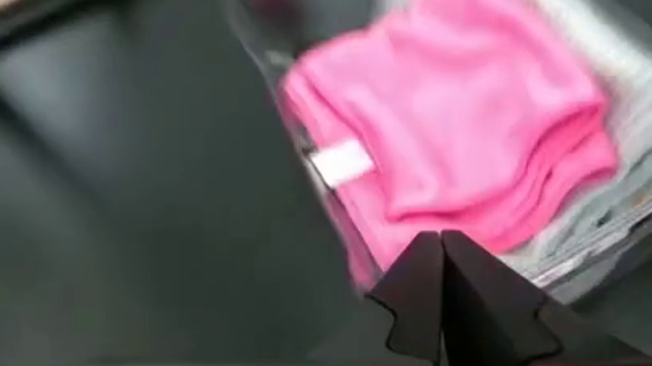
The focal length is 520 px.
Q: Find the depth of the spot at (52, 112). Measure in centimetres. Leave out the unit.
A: 52.1
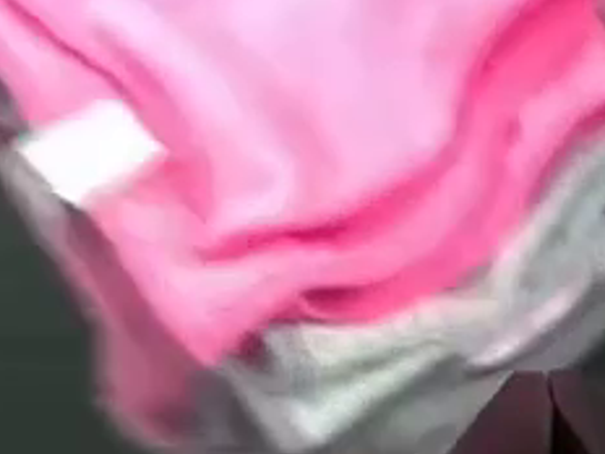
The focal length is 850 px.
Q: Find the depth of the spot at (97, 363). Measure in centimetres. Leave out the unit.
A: 27.9
